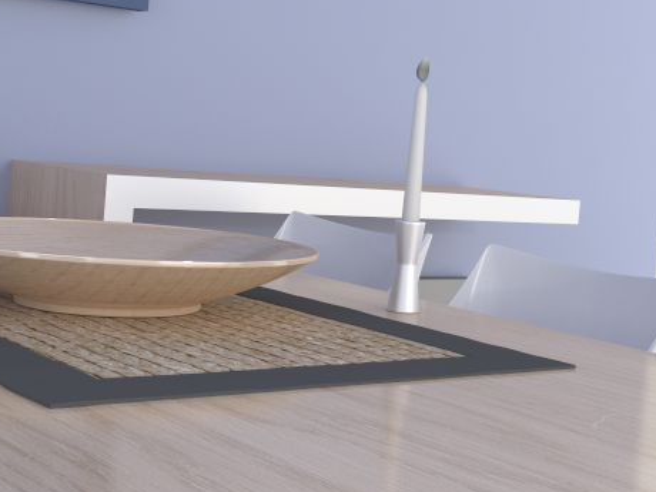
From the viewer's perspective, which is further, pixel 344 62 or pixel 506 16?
pixel 506 16

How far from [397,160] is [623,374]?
2123 mm

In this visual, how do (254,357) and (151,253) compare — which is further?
(151,253)

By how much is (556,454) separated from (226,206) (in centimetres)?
170

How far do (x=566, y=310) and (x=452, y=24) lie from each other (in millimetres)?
1645

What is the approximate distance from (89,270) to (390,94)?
2127 mm

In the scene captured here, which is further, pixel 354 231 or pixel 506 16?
pixel 506 16

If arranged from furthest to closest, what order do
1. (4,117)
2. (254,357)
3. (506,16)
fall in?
(506,16), (4,117), (254,357)

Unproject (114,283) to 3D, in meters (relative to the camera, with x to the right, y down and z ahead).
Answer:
(-0.22, 0.04, 1.37)

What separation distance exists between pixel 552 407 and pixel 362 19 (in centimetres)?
229

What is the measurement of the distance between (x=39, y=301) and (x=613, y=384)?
65 centimetres

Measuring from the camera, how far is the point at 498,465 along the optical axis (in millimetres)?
915

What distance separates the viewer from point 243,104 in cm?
313

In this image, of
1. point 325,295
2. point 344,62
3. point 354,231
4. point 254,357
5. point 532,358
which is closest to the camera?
point 254,357

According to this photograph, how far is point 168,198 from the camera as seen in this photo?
2527mm

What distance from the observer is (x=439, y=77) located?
11.4 feet

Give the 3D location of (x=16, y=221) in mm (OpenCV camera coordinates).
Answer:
(-412, -34, 1749)

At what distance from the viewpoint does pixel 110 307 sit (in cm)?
146

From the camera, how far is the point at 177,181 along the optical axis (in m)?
2.53

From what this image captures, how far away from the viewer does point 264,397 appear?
43.4 inches

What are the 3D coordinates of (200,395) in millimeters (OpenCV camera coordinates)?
(-105, 125, 1087)

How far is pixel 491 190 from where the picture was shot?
3.43 meters

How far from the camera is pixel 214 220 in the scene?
312cm
